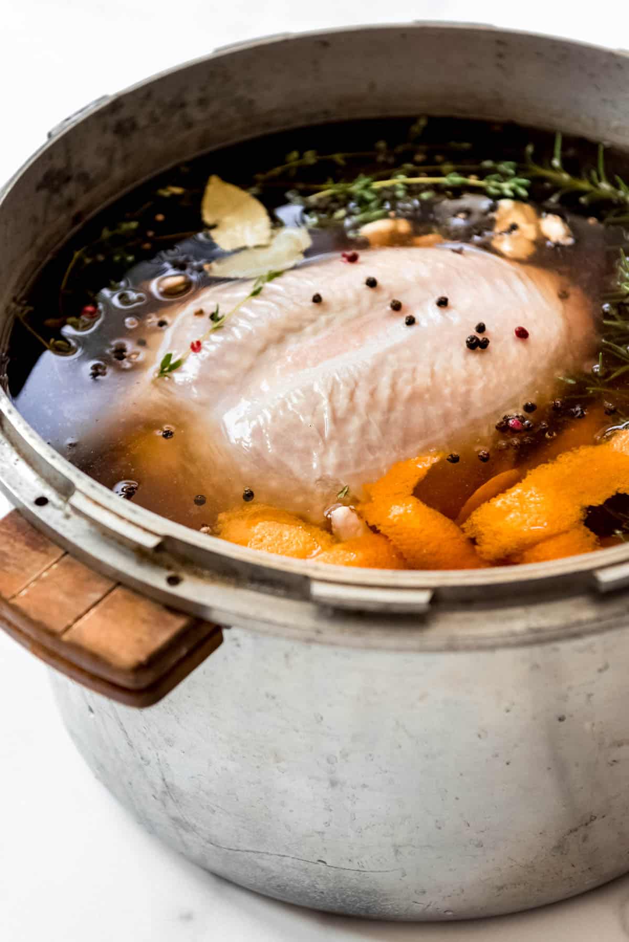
Along the viewing direction, how far away is the raw turkey breast?
[A] 724 millimeters
[B] 1015 millimeters
[A]
Say the depth of the bay leaf near <264, 255>.
[A] 246 millimeters
[B] 137 millimeters
[C] 793 millimeters
[D] 442 millimeters
[C]
How far from the camera would you say the orange peel strip near <416, 520> is?
[A] 424 millimeters
[B] 268 millimeters
[C] 670 millimeters
[C]
For this image, is the camera closer to the spot at pixel <49, 628> or not, when compared with the spot at pixel <497, 507>?
[A] No
[B] Yes
[B]
From this vantage point, how far off is the thyme sprig near <215, 326>?
[A] 1570 millimeters
[B] 348 millimeters
[C] 739 millimeters
[C]
